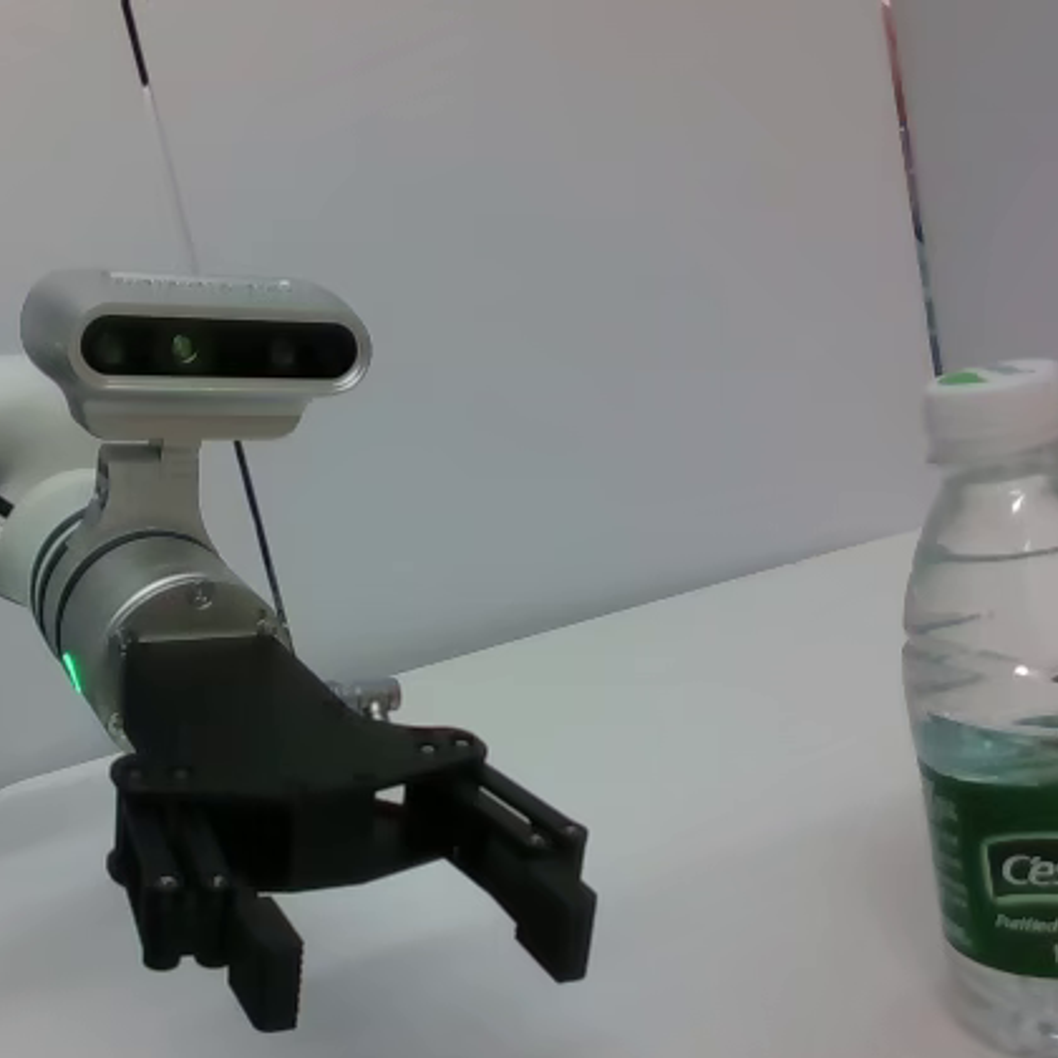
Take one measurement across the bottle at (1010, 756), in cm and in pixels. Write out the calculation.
Physical span: about 18.0 cm
Endpoints: (1010, 361), (1010, 1054)
Span in the image = 1054 - 361 = 693 px
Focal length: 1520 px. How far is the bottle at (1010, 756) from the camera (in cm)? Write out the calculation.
Distance from the camera = focal length * physical span / span in the image = 1520 * 18.0 / 693 = 39.5 cm
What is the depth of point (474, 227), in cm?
84.0
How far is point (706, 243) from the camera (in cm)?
86.1
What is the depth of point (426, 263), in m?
0.840
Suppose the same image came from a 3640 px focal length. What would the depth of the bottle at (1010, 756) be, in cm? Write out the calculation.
Distance from the camera = focal length * physical span / span in the image = 3640 * 18.0 / 693 = 94.5 cm
